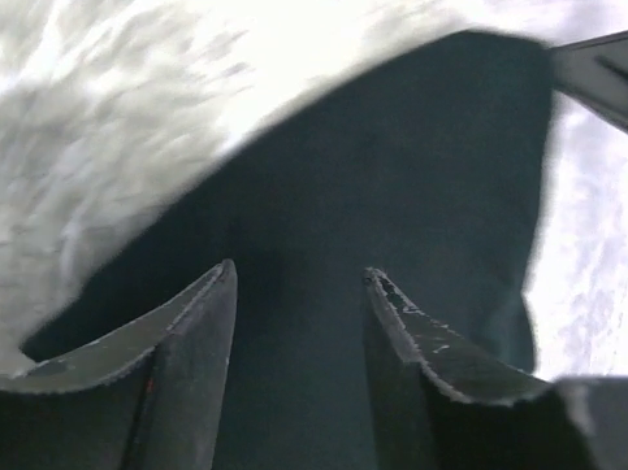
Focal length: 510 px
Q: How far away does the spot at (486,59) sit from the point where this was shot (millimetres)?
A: 277
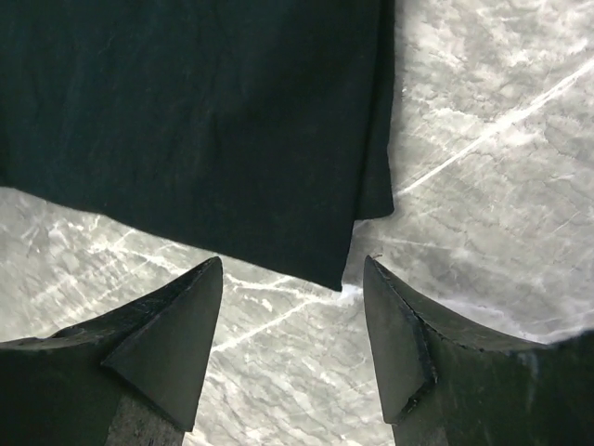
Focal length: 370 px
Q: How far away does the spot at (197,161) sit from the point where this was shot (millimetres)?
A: 191
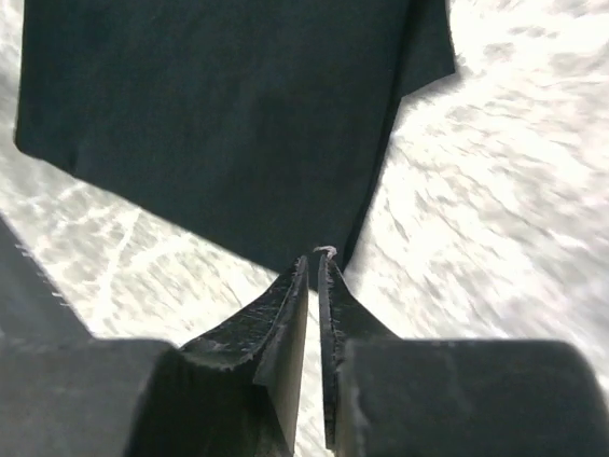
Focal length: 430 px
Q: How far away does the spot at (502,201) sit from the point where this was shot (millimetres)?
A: 224
